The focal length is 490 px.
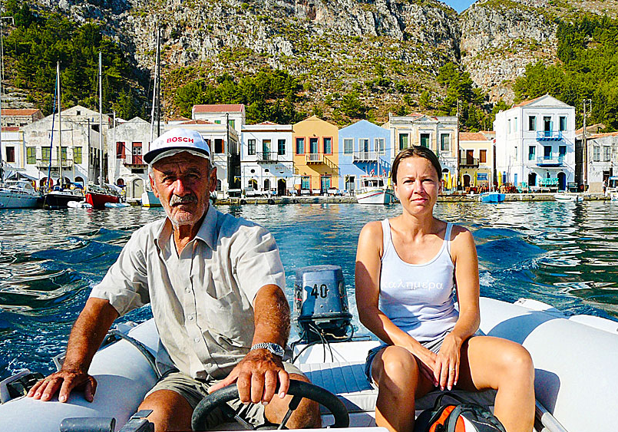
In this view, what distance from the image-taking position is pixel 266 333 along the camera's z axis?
1.75 meters

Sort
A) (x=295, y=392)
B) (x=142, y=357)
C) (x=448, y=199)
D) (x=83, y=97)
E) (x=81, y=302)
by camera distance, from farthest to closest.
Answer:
1. (x=83, y=97)
2. (x=448, y=199)
3. (x=81, y=302)
4. (x=142, y=357)
5. (x=295, y=392)

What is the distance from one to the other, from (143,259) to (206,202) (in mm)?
373

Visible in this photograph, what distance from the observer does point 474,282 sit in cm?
227

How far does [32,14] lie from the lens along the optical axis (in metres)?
73.9

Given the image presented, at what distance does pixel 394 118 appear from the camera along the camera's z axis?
129 feet

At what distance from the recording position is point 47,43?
65688 millimetres

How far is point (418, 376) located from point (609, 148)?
4610 centimetres

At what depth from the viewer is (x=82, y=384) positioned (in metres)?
1.84

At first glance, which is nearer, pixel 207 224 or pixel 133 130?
pixel 207 224

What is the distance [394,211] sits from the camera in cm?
2385

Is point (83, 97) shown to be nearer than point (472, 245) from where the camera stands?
No

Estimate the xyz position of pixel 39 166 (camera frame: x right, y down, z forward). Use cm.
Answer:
(-2040, -378, 3670)

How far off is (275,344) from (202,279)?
0.47 m

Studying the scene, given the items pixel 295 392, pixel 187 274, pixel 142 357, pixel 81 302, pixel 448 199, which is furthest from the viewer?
pixel 448 199

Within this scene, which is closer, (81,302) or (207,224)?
(207,224)

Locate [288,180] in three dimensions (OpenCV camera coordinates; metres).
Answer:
(-1.65, -2.80, 38.53)

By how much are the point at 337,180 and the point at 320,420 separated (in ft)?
124

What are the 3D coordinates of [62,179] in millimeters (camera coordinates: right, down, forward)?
(-17563, -2573, 34557)

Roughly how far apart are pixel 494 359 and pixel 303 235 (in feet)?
34.1

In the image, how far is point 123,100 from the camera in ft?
201

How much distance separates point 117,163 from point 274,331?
38.5 metres

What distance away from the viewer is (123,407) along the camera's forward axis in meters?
1.98
